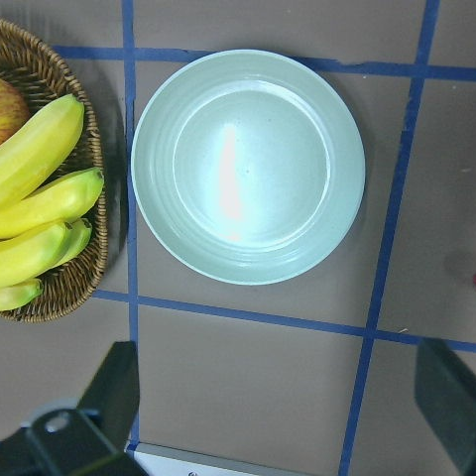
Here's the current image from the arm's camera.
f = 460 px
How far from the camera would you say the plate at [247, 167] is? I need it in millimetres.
401 millimetres

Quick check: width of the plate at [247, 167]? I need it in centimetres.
19.6 centimetres

